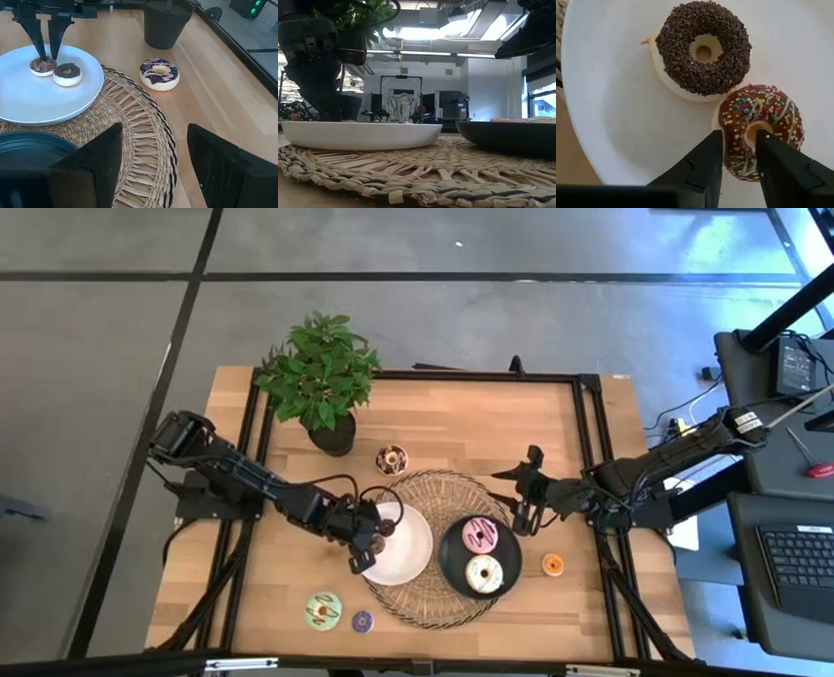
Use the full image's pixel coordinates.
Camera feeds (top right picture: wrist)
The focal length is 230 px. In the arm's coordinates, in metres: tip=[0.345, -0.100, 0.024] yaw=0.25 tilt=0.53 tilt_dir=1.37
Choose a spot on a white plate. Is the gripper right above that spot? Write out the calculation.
White plate: pixel (609, 76)
Where the gripper would land: (732, 140)
Gap right in the image ≈ -0.057 m
Gap up in the image ≈ 0.030 m
Image right, in the arm's axes = (cos(yaw), sin(yaw)) = (cos(0.25), sin(0.25)) = (0.969, 0.247)
Image up, in the arm's axes = (-sin(yaw), cos(yaw)) = (-0.247, 0.969)
Move = gap right * image right + gap up * image up = -0.057 * (0.969, 0.247) + 0.030 * (-0.247, 0.969) = (-0.063, 0.015) m
New position = tip + move = (0.345, -0.100) + (-0.063, 0.015) = (0.282, -0.085) m
Length of the move = sqrt((-0.063)^2 + 0.015^2) = 0.065 m
Lined up (within 0.02 m)? 0.065 >= 0.02, so no
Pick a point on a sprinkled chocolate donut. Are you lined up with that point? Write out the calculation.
Sprinkled chocolate donut: pixel (777, 109)
Where the gripper would land: (732, 140)
Gap right in the image ≈ 0.018 m
Gap up in the image ≈ 0.014 m
Image right, in the arm's axes = (cos(yaw), sin(yaw)) = (cos(0.25), sin(0.25)) = (0.969, 0.247)
Image up, in the arm's axes = (-sin(yaw), cos(yaw)) = (-0.247, 0.969)
Move = gap right * image right + gap up * image up = 0.018 * (0.969, 0.247) + 0.014 * (-0.247, 0.969) = (0.014, 0.018) m
New position = tip + move = (0.345, -0.100) + (0.014, 0.018) = (0.359, -0.082) m
Length of the move = sqrt(0.014^2 + 0.018^2) = 0.023 m
Lined up (within 0.02 m)? 0.023 >= 0.02, so no
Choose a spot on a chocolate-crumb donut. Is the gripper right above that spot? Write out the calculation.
Chocolate-crumb donut: pixel (703, 48)
Where the gripper would land: (732, 140)
Gap right in the image ≈ -0.015 m
Gap up in the image ≈ 0.044 m
Image right, in the arm's axes = (cos(yaw), sin(yaw)) = (cos(0.25), sin(0.25)) = (0.969, 0.247)
Image up, in the arm's axes = (-sin(yaw), cos(yaw)) = (-0.247, 0.969)
Move = gap right * image right + gap up * image up = -0.015 * (0.969, 0.247) + 0.044 * (-0.247, 0.969) = (-0.025, 0.039) m
New position = tip + move = (0.345, -0.100) + (-0.025, 0.039) = (0.320, -0.061) m
Length of the move = sqrt((-0.025)^2 + 0.039^2) = 0.046 m
Lined up (within 0.02 m)? 0.046 >= 0.02, so no
